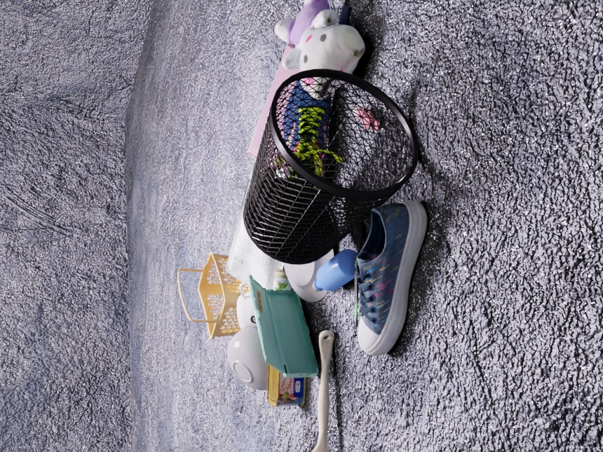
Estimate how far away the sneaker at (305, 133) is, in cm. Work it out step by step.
Edge pixels: (313, 77), (317, 176)
True size across the view ≈ 17.7 cm
Size in pixels = √((317 - 313)² + (176 - 77)²) = 99 px
Focal length ≈ 640 px
Distance = focal length × true size / size in pixels = 640 × 17.7 / 99 = 114.4 cm
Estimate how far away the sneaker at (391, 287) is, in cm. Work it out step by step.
Edge pixels: (405, 201), (368, 355)
True size across the view ≈ 22.5 cm
Size in pixels = √((405 - 368)² + (355 - 201)²) = 158 px
Distance = focal length × true size / size in pixels = 640 × 22.5 / 158 = 91.1 cm
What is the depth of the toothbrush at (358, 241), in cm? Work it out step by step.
Edge pixels: (357, 223), (357, 324)
True size across the view ≈ 15.8 cm
Size in pixels = 324 - 223 = 101 px
Distance = focal length × true size / size in pixels = 640 × 15.8 / 101 = 100.1 cm
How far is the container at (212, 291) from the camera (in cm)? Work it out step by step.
Edge pixels: (211, 253), (211, 339)
True size across the view ≈ 20.0 cm
Size in pixels = 339 - 253 = 86 px
Distance = focal length × true size / size in pixels = 640 × 20.0 / 86 = 148.8 cm
